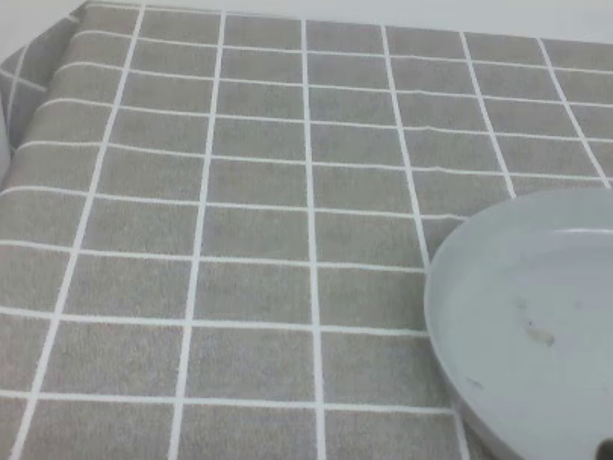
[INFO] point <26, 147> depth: 44 centimetres
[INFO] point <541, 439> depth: 32 centimetres
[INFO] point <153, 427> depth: 31 centimetres
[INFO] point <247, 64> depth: 52 centimetres
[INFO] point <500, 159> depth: 46 centimetres
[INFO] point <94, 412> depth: 31 centimetres
